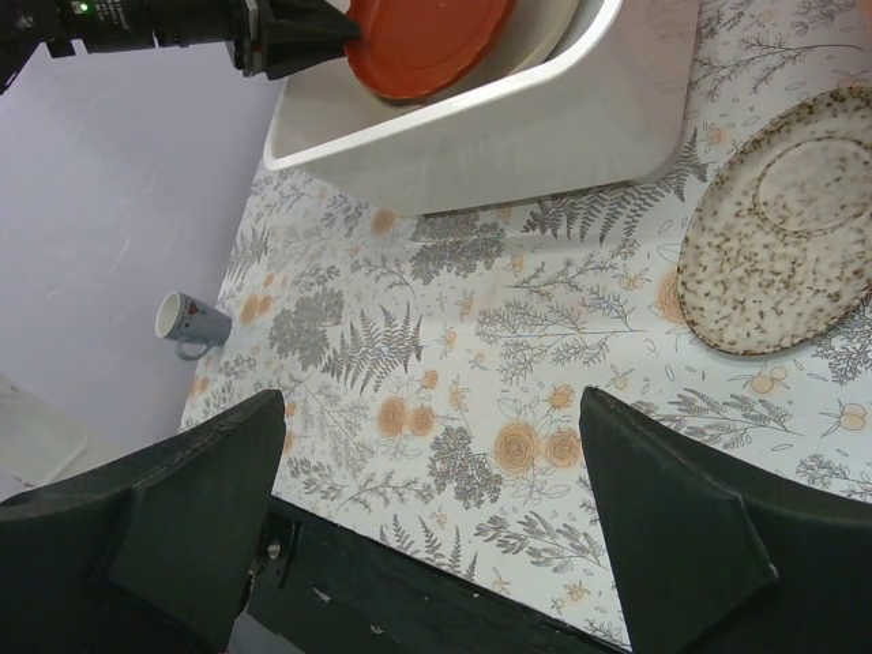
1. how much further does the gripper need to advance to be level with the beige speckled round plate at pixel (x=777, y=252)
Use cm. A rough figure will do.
17
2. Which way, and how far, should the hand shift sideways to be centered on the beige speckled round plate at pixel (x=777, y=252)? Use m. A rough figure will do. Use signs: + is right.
0.21
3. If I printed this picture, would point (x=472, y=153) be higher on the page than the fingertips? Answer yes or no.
yes
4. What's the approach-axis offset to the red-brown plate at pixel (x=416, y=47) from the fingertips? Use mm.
363
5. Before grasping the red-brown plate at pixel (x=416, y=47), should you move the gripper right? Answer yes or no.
no
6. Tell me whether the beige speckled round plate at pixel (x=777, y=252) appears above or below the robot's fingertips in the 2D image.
above
